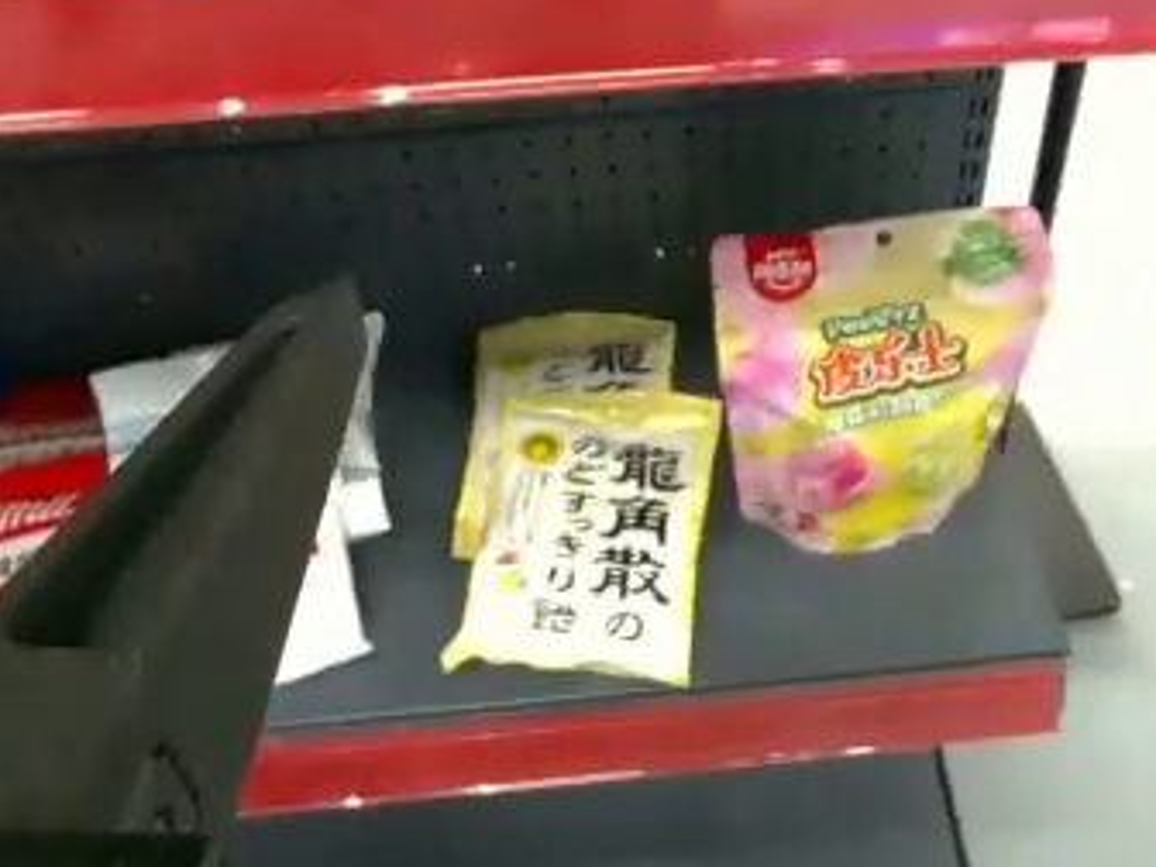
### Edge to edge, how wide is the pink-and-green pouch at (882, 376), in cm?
about 15.8 cm

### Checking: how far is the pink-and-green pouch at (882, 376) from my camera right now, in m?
about 0.581 m

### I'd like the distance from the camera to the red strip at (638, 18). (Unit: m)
about 0.301 m

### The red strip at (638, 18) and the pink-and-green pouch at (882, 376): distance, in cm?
about 31.5 cm

